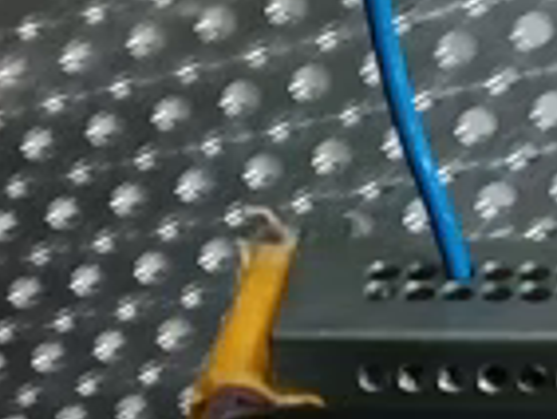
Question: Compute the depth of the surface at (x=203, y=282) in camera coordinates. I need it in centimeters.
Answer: Roughly 33.6 cm.

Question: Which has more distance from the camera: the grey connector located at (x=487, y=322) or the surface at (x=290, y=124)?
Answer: The farther one is the surface at (x=290, y=124).

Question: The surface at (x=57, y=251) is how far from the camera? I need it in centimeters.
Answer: Maybe 34.9 cm.

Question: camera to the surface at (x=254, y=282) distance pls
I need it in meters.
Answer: I'd say 0.130 m.

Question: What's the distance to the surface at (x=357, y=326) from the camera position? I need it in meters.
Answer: I'd estimate 0.115 m.

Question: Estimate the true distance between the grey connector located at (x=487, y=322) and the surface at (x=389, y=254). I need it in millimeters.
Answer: 17 mm

